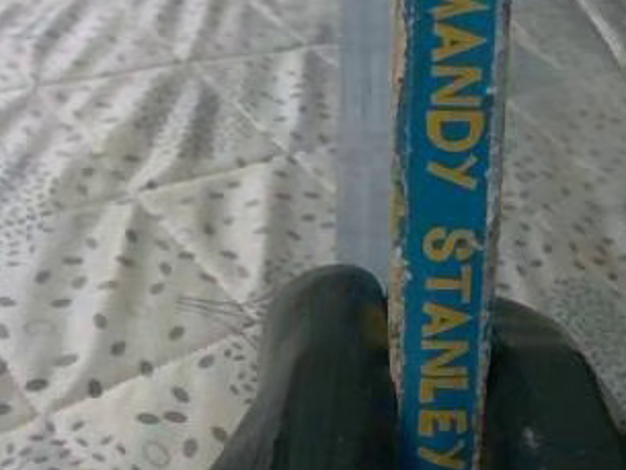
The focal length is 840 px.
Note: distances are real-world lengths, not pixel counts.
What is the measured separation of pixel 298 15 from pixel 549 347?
56.4 cm

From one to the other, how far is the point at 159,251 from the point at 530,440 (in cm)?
33.5

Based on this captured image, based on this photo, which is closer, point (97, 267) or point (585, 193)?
point (97, 267)

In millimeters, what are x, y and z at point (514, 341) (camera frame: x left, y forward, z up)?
(-18, 73, -10)

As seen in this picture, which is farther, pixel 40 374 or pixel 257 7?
pixel 257 7

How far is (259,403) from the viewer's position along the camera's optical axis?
0.241ft

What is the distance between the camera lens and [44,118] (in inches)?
17.59

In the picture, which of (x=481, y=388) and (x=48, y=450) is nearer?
(x=481, y=388)

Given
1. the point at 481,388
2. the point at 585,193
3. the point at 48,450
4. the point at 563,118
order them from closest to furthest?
the point at 481,388
the point at 48,450
the point at 585,193
the point at 563,118

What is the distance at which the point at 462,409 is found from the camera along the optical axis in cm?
6.6

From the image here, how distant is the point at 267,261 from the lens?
39.7 cm

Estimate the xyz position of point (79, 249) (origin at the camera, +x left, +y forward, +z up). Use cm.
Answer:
(10.4, 37.7, -0.7)

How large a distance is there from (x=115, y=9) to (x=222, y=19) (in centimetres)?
7.0

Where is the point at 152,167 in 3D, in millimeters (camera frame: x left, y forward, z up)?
(82, 434, 35)

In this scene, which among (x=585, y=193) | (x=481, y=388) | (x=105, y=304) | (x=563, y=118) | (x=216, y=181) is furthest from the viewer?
(x=563, y=118)

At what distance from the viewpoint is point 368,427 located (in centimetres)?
6.6

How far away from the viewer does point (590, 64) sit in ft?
2.196

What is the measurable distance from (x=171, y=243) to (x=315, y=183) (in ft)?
0.318

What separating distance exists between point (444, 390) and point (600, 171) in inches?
20.23

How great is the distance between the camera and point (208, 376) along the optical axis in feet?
1.104

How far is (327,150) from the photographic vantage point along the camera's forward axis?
1.574 feet

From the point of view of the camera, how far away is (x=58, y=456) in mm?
296

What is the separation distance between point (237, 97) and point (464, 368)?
0.451 m
